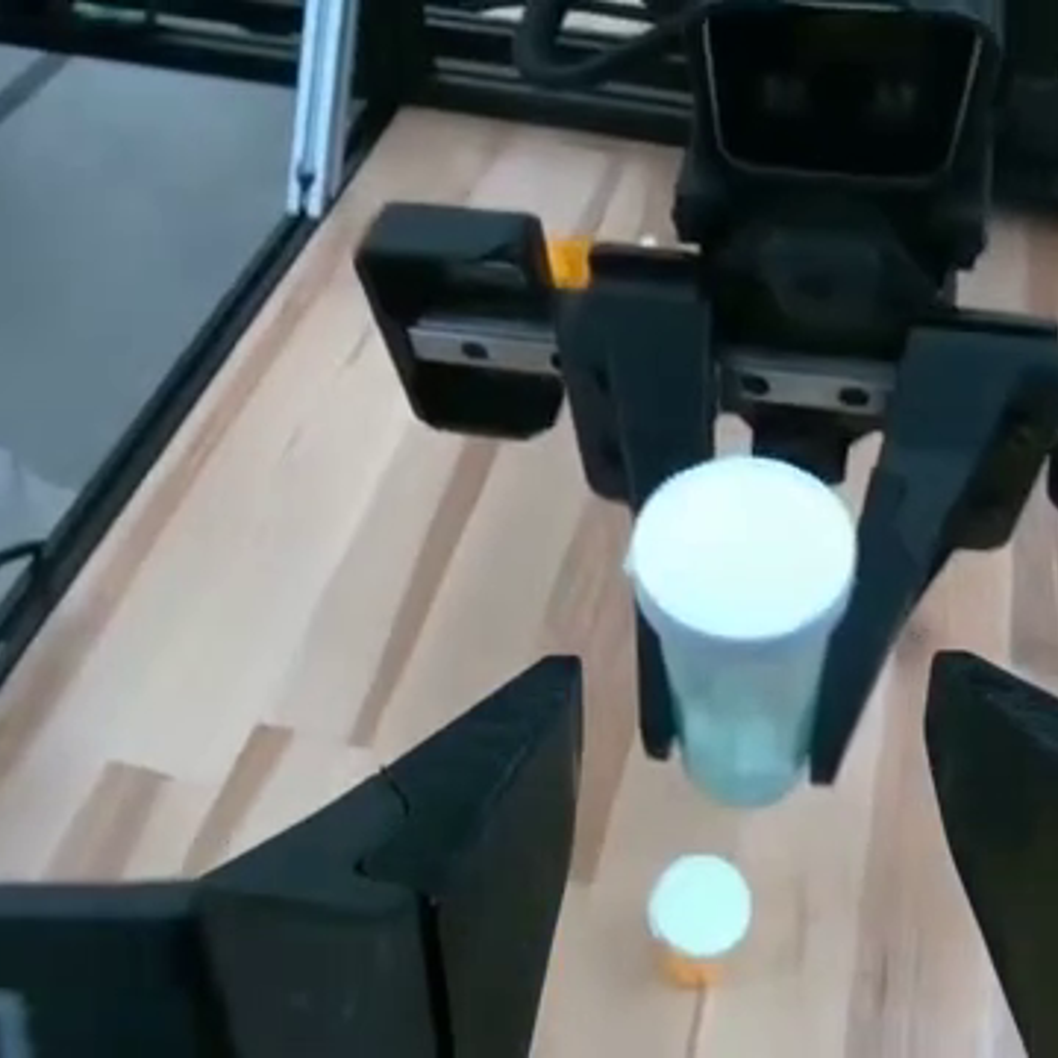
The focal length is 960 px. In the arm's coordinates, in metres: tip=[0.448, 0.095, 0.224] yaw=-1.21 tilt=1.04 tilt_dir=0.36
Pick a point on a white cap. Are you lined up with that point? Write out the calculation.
White cap: at (695, 912)
Spot straight below the gripper: below the picture
Error right in the picture ≈ -0.003 m
Error up in the picture ≈ 0.026 m
Picture right, in the arm's axes = (cos(yaw), sin(yaw)) = (cos(-1.21), sin(-1.21)) = (0.353, -0.936)
Picture up, in the arm's axes = (-sin(yaw), cos(yaw)) = (0.936, 0.353)
Move = error right × picture right + error up × picture up = -0.003 × (0.353, -0.936) + 0.026 × (0.936, 0.353) = (0.023, 0.012) m
Target = tip + move = (0.448, 0.095) + (0.023, 0.012) = (0.471, 0.107) m
Distance to move = √(0.023² + 0.012²) = 0.026 m
Lined up (within 0.02 m)? 0.026 ≥ 0.02, so no
